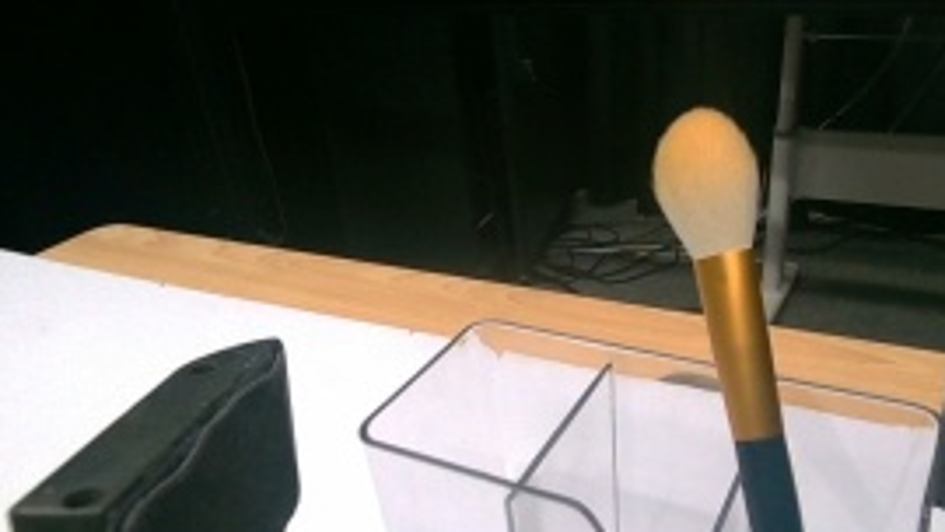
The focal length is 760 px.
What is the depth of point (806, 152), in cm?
156.1
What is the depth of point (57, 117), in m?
1.179
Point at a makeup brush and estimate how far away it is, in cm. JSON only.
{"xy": [701, 155], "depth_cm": 18.0}
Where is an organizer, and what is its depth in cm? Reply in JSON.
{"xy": [554, 456], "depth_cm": 18.5}
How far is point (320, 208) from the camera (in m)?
1.594
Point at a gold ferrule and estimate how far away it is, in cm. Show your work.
Pixel: (722, 271)
Endpoints: (722, 253), (759, 434)
Apparent span = sqrt((759 - 722)^2 + (434 - 253)^2) = 185 px
True span: about 4.4 cm
Distance from the camera = focal length * true span / apparent span = 760 * 4.4 / 185 = 18.1 cm
